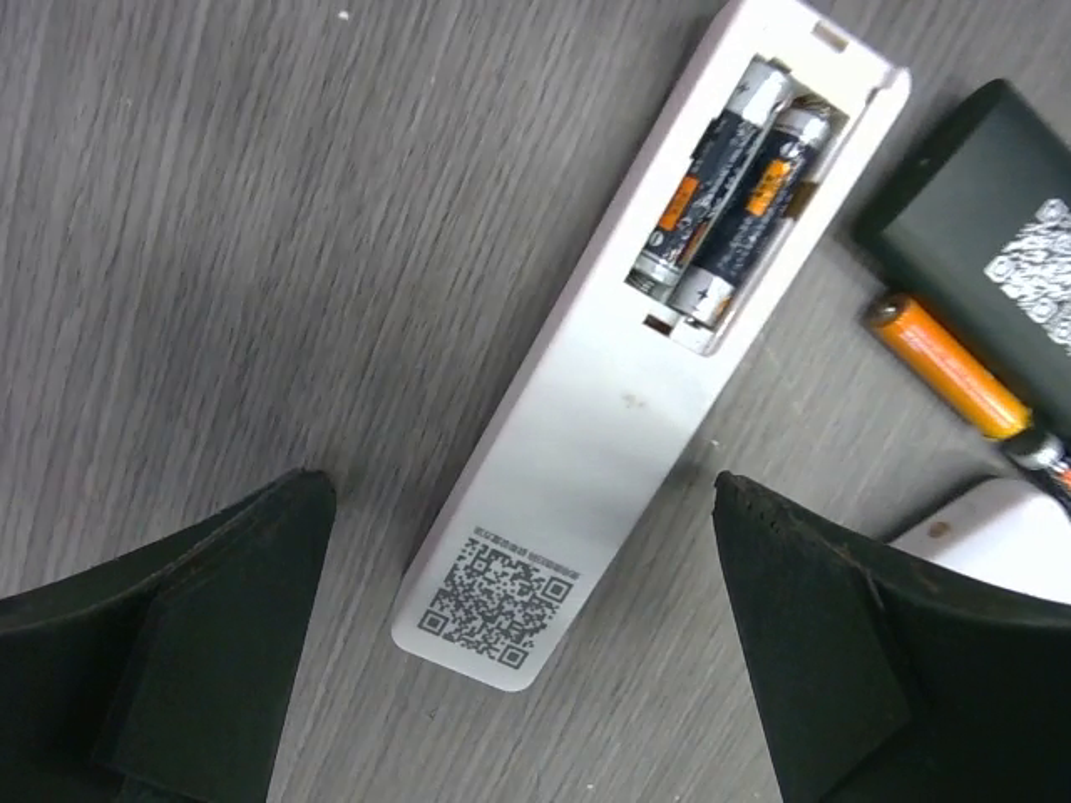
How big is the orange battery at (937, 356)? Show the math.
Real size ≈ 4.5 cm
Edge pixels: (878, 301), (1019, 432)
Apparent size = √((1019 - 878)² + (432 - 301)²) = 192 px
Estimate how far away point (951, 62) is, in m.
0.133
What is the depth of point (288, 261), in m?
0.137
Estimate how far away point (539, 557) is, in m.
0.138
